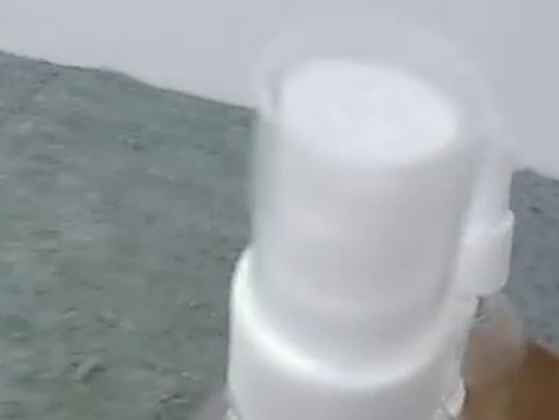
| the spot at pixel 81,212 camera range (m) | 0.383 |
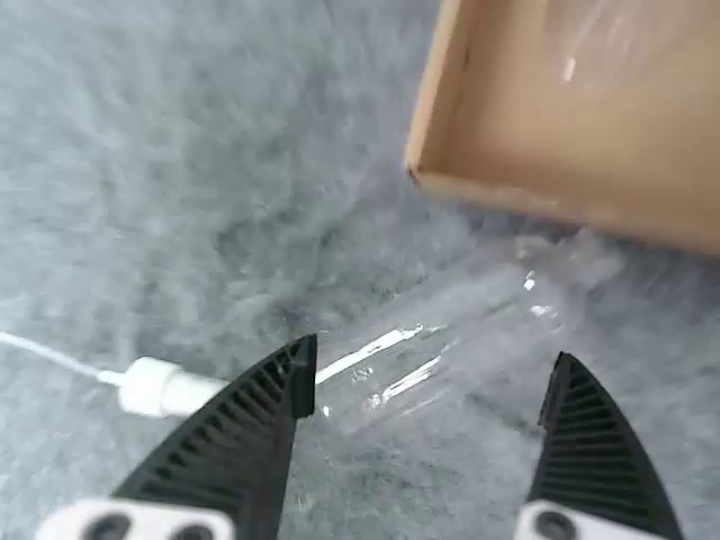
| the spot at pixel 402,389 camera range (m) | 0.217 |
